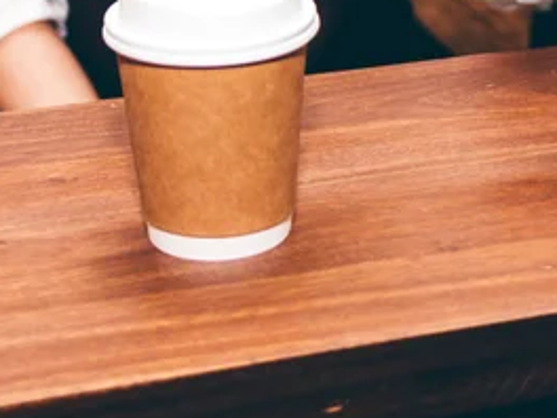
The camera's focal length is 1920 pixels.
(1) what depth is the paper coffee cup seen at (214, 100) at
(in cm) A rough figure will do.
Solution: ~78 centimetres
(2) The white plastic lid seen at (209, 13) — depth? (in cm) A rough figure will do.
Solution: ~76 centimetres
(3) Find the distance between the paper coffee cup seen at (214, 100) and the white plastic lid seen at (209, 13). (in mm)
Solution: ~38 millimetres
